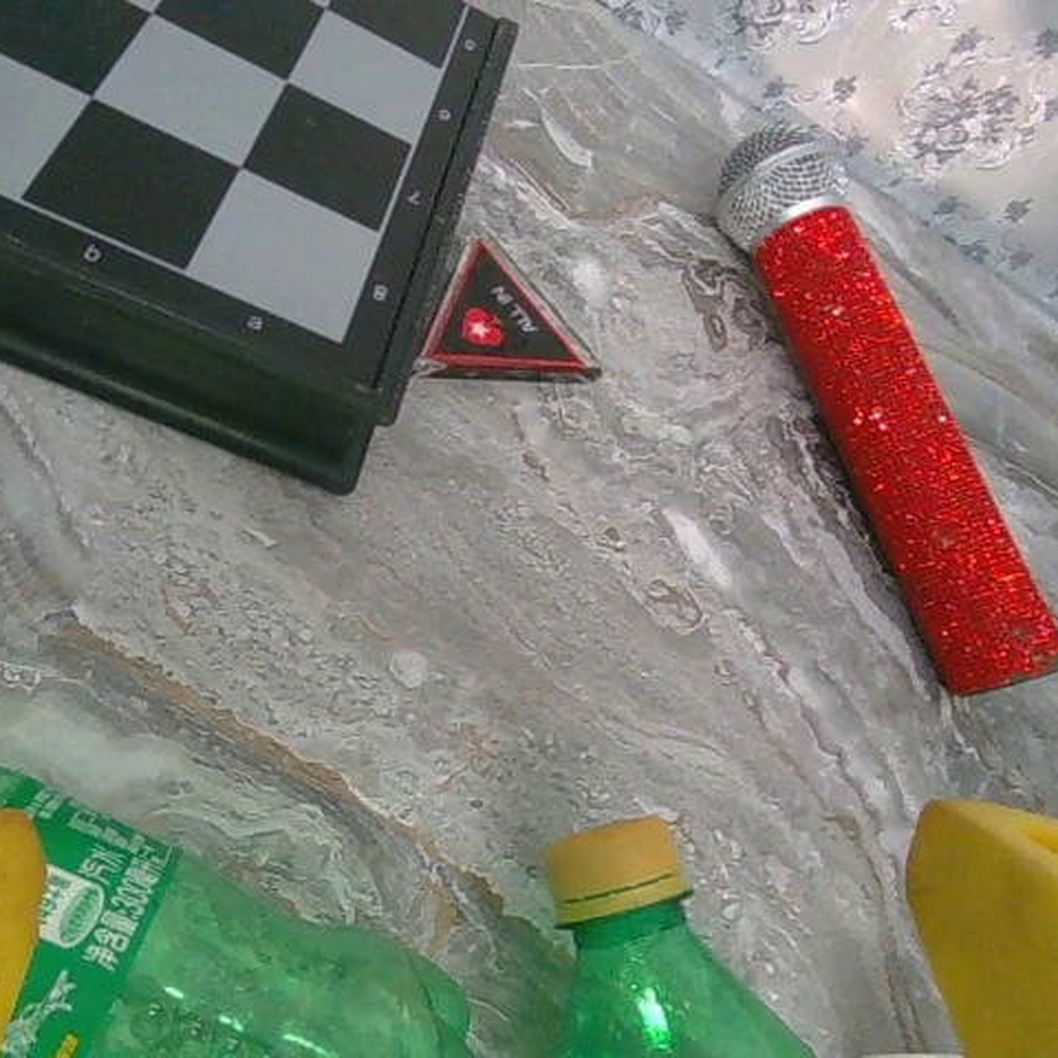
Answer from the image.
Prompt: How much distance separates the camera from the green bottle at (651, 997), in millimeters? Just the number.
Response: 177

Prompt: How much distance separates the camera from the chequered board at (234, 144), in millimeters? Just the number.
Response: 231

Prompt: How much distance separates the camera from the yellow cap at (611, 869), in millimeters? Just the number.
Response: 187

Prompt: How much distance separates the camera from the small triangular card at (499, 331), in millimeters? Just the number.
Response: 286

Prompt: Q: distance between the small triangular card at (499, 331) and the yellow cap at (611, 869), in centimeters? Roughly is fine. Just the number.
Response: 17

